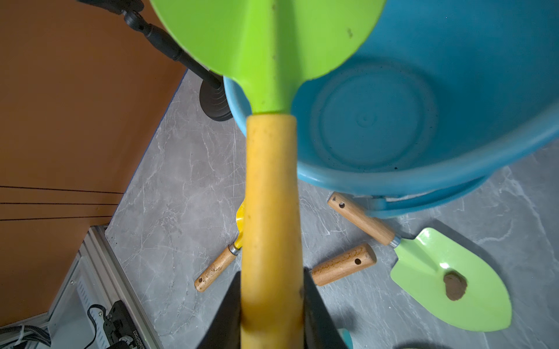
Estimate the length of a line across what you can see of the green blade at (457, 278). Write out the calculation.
Actual size ≈ 7.3 cm
Opposite edges: (434, 314), (474, 254)
Apparent size = √((474 − 434)² + (314 − 254)²) = 72 px
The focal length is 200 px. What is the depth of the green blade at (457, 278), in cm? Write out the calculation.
Distance = focal length × actual size / apparent size = 200 × 7.3 / 72 = 20.3 cm
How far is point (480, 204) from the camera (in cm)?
21.0
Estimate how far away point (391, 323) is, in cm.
22.6
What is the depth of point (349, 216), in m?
0.235
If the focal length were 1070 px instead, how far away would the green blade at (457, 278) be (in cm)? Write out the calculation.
Distance = focal length × actual size / apparent size = 1070 × 7.3 / 72 = 108.5 cm
